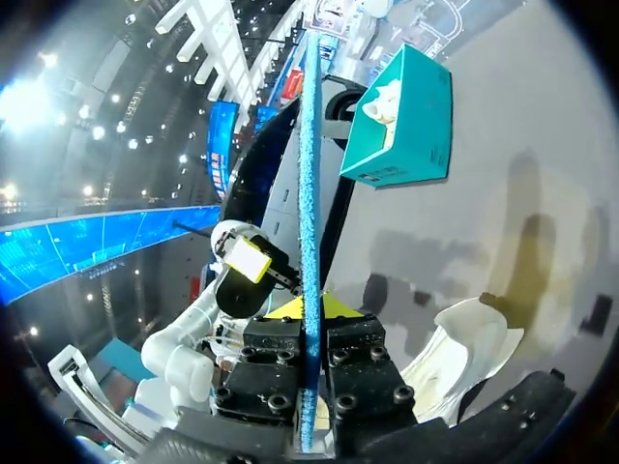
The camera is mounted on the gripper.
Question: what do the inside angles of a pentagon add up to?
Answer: 540 degrees

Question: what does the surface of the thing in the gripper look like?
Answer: it has a rough, speckled light blue texture.

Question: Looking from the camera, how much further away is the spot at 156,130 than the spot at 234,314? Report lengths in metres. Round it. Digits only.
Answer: 3.79

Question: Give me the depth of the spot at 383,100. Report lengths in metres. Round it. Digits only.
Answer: 0.48

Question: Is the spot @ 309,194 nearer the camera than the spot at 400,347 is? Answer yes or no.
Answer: yes

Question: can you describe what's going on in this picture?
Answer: a black gripper is holding a long, thin blue strip upright over a grey surface, with an open teal box and a white object nearby. a white robot arm is on the left, and behind it is a big indoor space with bright ceiling lights and blue screens or banners.

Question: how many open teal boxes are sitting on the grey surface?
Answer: there is one open teal box on the grey surface.

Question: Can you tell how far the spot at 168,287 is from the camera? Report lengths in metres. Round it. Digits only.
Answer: 5.69

